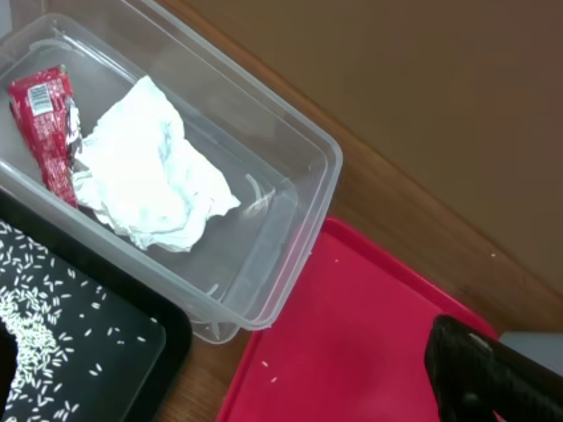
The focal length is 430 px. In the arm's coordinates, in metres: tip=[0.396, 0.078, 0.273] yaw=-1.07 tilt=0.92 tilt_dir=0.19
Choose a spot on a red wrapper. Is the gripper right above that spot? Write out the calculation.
Red wrapper: at (45, 125)
Going straight down, the gripper lands at: (83, 358)
Gap right in the picture ≈ -0.056 m
Gap up in the picture ≈ 0.182 m
Picture right, in the arm's axes = (cos(yaw), sin(yaw)) = (cos(-1.07), sin(-1.07)) = (0.480, -0.877)
Picture up, in the arm's axes = (-sin(yaw), cos(yaw)) = (0.877, 0.480)
Move = gap right × picture right + gap up × picture up = -0.056 × (0.480, -0.877) + 0.182 × (0.877, 0.480) = (0.133, 0.136) m
Target = tip + move = (0.396, 0.078) + (0.133, 0.136) = (0.529, 0.214) m
Length of the move = √(0.133² + 0.136²) = 0.190 m
Lined up (within 0.02 m)? 0.190 ≥ 0.02, so no
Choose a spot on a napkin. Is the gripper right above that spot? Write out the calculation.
Napkin: at (148, 165)
Going straight down, the gripper lands at: (83, 358)
Gap right in the picture ≈ 0.032 m
Gap up in the picture ≈ 0.159 m
Picture right, in the arm's axes = (cos(yaw), sin(yaw)) = (cos(-1.07), sin(-1.07)) = (0.480, -0.877)
Picture up, in the arm's axes = (-sin(yaw), cos(yaw)) = (0.877, 0.480)
Move = gap right × picture right + gap up × picture up = 0.032 × (0.480, -0.877) + 0.159 × (0.877, 0.480) = (0.155, 0.048) m
Target = tip + move = (0.396, 0.078) + (0.155, 0.048) = (0.551, 0.126) m
Length of the move = √(0.155² + 0.048²) = 0.162 m
Lined up (within 0.02 m)? 0.162 ≥ 0.02, so no
